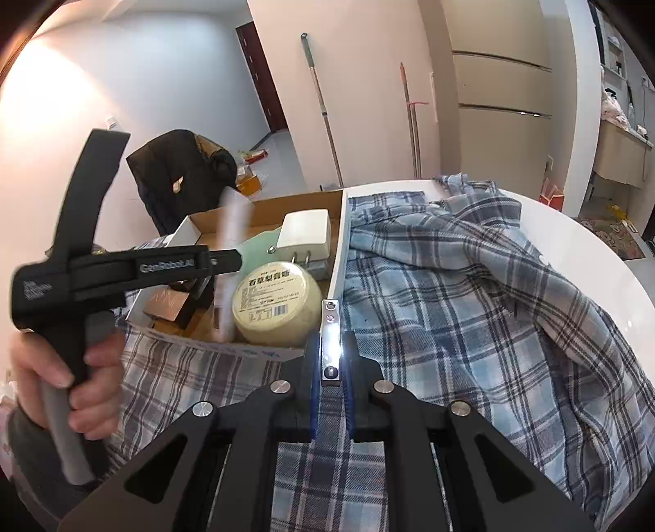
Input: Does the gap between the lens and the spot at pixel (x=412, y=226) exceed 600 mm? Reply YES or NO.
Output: NO
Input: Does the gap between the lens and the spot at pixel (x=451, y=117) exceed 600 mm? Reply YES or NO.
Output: YES
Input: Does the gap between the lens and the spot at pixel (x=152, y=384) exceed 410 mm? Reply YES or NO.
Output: NO
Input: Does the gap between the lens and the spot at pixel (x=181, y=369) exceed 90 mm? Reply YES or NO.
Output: YES
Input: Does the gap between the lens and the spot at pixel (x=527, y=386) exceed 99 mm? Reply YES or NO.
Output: YES
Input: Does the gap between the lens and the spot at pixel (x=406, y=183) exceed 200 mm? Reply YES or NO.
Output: YES
